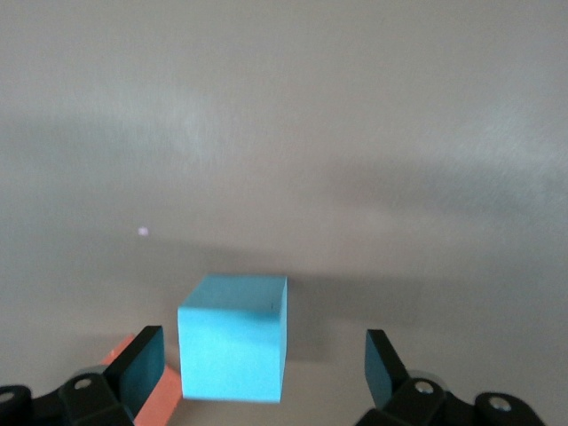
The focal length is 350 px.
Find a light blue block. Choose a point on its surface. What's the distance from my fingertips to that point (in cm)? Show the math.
Where the fingertips would meet: pixel (265, 346), depth ~ 16.4 cm
Light blue block: pixel (233, 337), depth ~ 20.4 cm
Ahead = object depth - fingertip depth = 20.4 - 16.4 = 4.0 cm
Right of the fingertips ~ -2.1 cm
Down from the fingertips ~ 1.0 cm
Distance = sqrt(ahead**2 + right**2 + down**2) = sqrt(4.0**2 + (-2.1)**2 + 1.0**2) = 4.6 cm
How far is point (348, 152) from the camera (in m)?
0.24
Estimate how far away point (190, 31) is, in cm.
23.1
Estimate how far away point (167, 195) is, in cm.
25.2
